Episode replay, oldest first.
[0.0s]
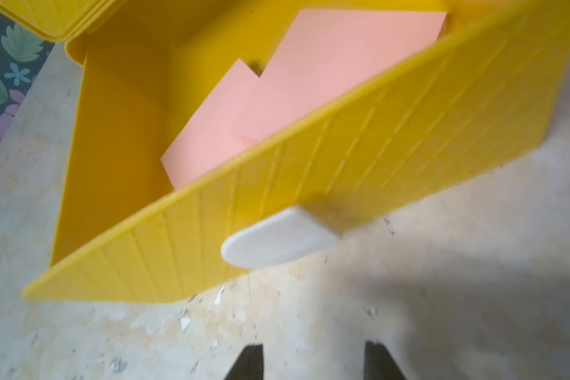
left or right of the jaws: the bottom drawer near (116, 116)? Left
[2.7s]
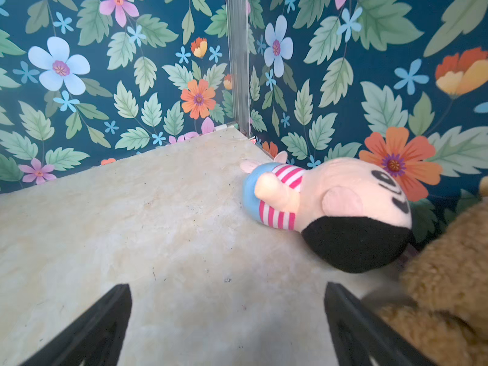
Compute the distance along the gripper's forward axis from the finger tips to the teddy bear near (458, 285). 2.8 cm
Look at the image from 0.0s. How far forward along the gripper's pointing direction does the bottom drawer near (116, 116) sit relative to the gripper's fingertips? 11.2 cm
